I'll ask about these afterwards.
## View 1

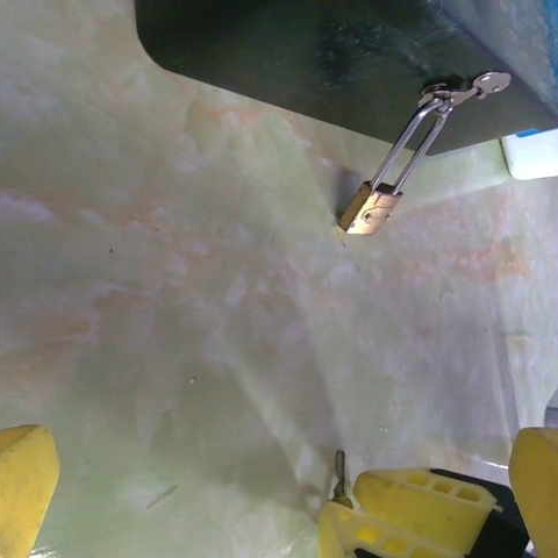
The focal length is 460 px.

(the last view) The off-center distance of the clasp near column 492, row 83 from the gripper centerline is 3 inches right.
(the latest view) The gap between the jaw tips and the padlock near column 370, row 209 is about 6 inches.
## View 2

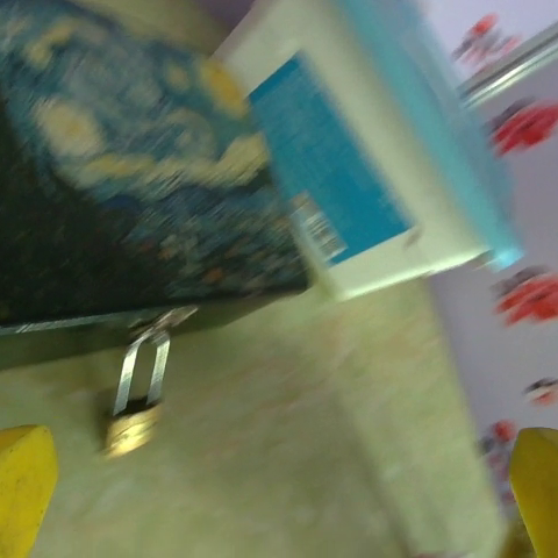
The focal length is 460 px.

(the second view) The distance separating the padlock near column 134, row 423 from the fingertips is 7 inches.
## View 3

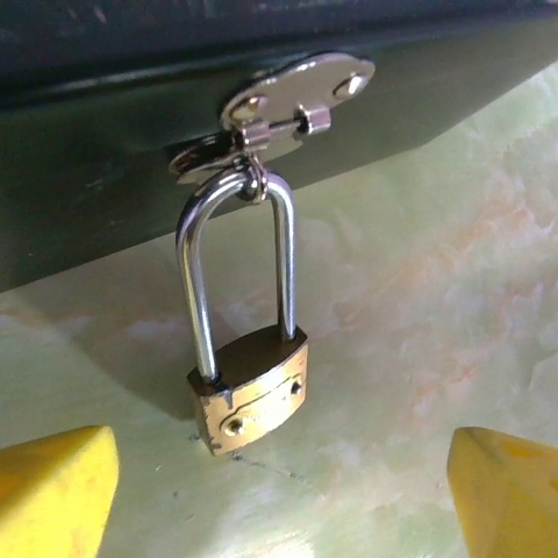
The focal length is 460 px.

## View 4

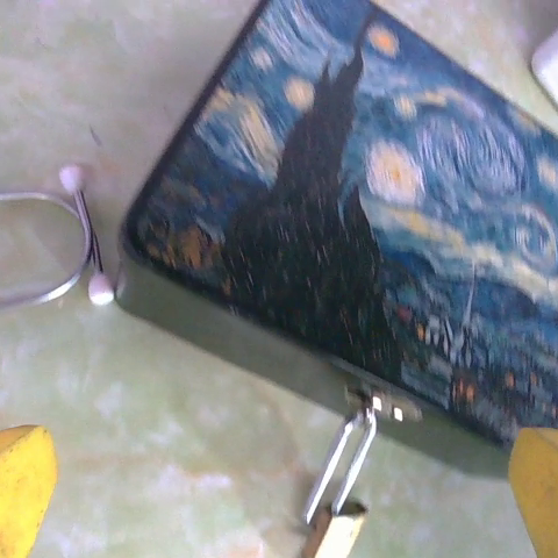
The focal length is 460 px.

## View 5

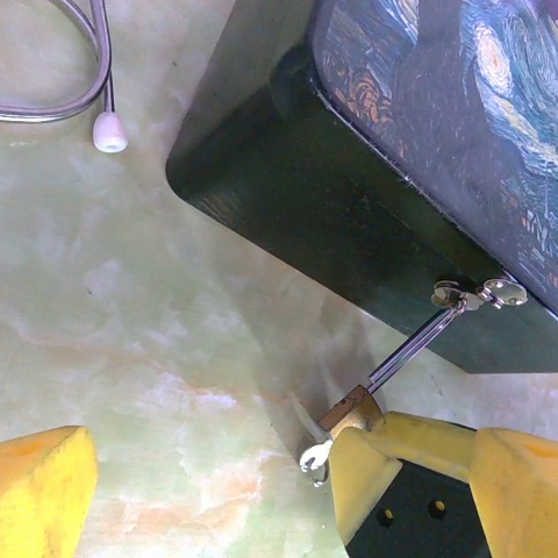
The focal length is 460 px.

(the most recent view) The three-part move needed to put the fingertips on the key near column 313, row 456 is 1 inch right, 4 inches down and 3 inches forward.
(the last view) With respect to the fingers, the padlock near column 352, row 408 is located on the right.
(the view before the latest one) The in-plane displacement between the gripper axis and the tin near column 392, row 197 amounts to 2 inches right and 0 inches up.
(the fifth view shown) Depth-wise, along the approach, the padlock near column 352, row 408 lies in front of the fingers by 3 inches.
